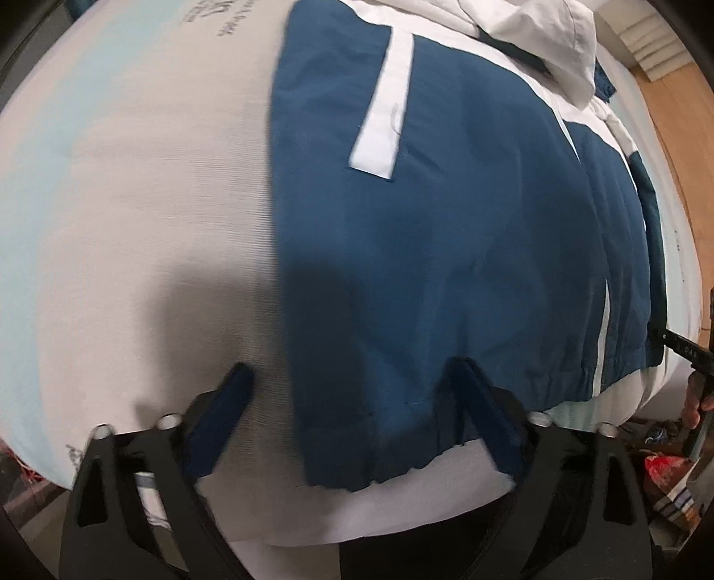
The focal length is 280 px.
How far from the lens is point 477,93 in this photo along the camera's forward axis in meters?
0.14

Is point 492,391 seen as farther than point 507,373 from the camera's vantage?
No

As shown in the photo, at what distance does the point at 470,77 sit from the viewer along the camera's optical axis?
0.480 ft

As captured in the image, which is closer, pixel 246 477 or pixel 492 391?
pixel 492 391

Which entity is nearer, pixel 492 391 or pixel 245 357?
pixel 492 391

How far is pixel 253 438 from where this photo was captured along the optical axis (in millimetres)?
116

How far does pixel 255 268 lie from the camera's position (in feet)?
0.40

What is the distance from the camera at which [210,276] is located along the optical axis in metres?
0.12

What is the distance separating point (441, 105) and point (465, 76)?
5.5 cm

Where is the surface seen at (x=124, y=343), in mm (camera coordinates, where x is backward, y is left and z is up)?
(-108, 124, -27)

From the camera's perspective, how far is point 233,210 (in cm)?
12.1

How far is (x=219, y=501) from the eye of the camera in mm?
110

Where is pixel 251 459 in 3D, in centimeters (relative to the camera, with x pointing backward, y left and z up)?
(-11.5, 5.3, -8.5)

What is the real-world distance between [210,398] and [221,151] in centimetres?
12.4

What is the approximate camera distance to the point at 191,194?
0.390 ft

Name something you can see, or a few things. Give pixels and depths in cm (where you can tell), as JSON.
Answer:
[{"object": "blue jacket", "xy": [446, 214]}, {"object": "white hood", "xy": [544, 31]}, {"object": "floor", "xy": [680, 122]}, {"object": "bed sheet", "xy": [133, 222], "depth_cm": 11.2}]

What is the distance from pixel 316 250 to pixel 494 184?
0.361ft

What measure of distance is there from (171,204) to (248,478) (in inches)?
5.93
